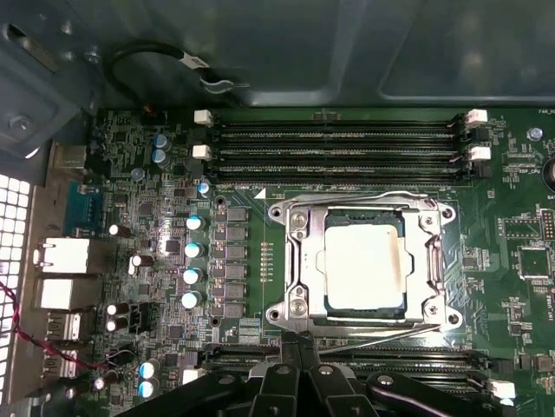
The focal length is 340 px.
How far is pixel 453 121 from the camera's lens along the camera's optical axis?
0.188 metres

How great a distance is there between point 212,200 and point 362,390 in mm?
128

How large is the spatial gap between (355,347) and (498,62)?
6.10 inches

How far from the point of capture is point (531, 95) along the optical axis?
0.615ft

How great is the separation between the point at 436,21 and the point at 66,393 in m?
0.240

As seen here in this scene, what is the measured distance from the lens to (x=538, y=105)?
0.640ft

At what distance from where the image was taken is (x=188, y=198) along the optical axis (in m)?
0.196

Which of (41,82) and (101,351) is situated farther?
(101,351)

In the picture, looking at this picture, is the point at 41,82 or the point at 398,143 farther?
the point at 398,143

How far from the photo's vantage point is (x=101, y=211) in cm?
19.7

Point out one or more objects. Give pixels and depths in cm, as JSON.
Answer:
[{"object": "thin locking lever", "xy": [388, 337], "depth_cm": 17.7}, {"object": "cpu cover", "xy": [299, 261], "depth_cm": 18.2}]

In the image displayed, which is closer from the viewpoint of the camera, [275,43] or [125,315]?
[275,43]

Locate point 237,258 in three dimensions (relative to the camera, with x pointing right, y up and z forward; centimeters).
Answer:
(-2.2, -2.5, 18.5)

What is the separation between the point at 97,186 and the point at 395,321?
0.595 feet

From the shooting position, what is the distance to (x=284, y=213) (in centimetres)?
19.1

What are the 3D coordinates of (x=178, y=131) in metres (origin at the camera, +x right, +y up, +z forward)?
(-0.059, 0.048, 0.204)

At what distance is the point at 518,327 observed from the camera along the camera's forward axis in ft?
0.581

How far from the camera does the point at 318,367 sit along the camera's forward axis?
0.381 ft
